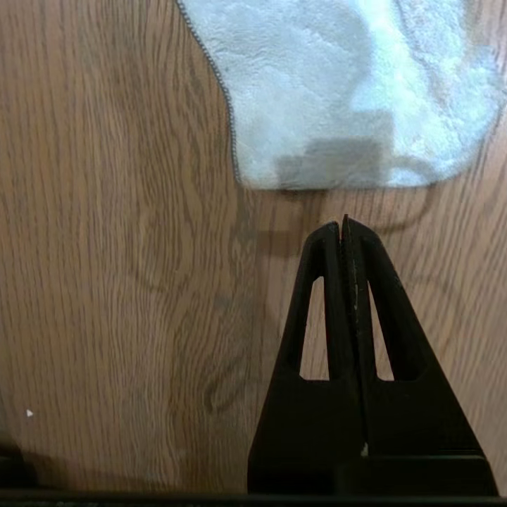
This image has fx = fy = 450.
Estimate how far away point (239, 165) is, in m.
0.297
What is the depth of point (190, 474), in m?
0.451
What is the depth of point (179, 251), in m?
0.353
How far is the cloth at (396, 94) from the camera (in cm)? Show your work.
True size ≈ 17.3 cm
Endpoints: (225, 94), (505, 94)
Size in the image = 505 − 225 = 280 px
Depth = focal length × true size ÷ size in the image = 450 × 17.3 ÷ 280 = 27.8 cm
